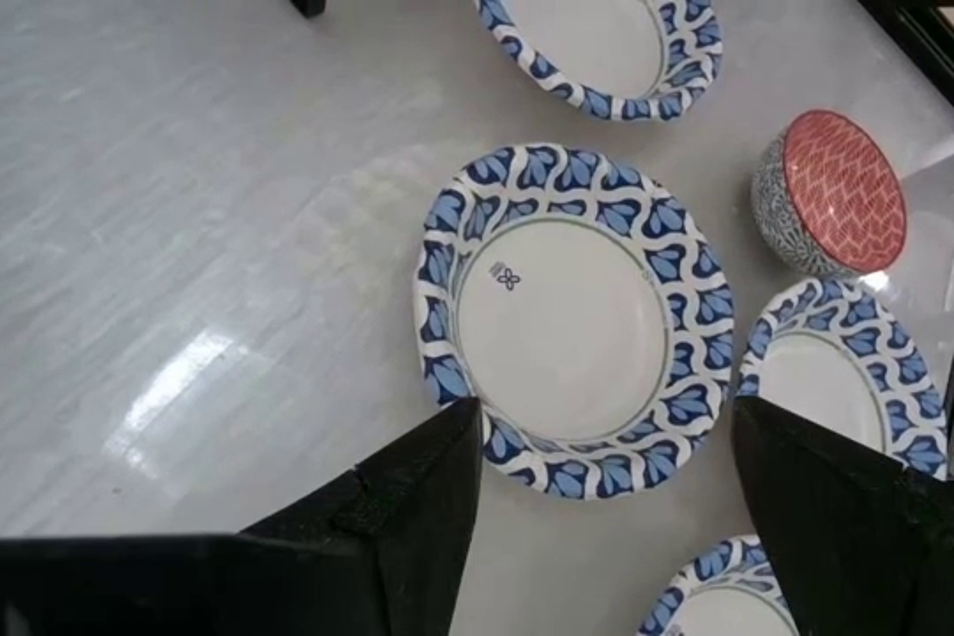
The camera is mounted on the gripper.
**Question:** depth from camera for the wide blue-and-white bowl at (689, 69)
Use meters. A rough figure will do. Number only.
**Answer:** 0.38

**Question:** Before I do anything, I need to know how wide the grey-patterned bowl at (827, 202) is. Use meters. A rough figure will do. Number only.
**Answer:** 0.12

